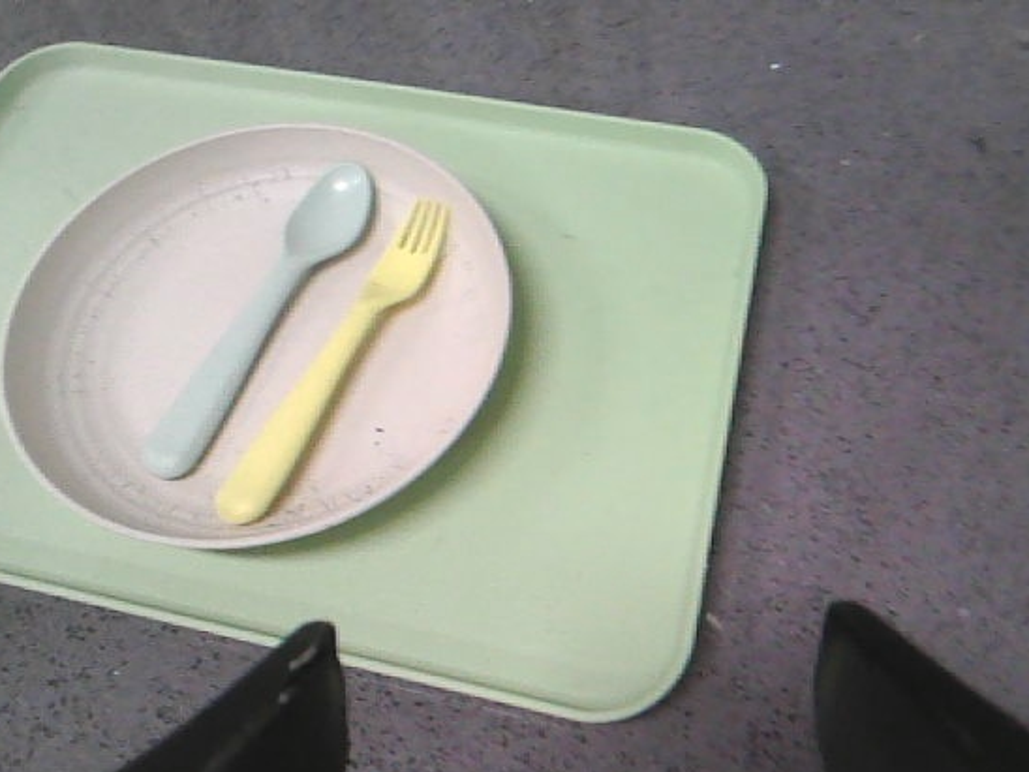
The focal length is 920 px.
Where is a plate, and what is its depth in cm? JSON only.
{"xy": [126, 299], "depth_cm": 39.4}
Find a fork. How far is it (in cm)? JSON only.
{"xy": [248, 493], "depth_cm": 34.5}
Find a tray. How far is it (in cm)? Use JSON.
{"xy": [532, 577], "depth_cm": 33.5}
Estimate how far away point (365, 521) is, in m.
0.348
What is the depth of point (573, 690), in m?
0.313
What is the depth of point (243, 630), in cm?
32.7
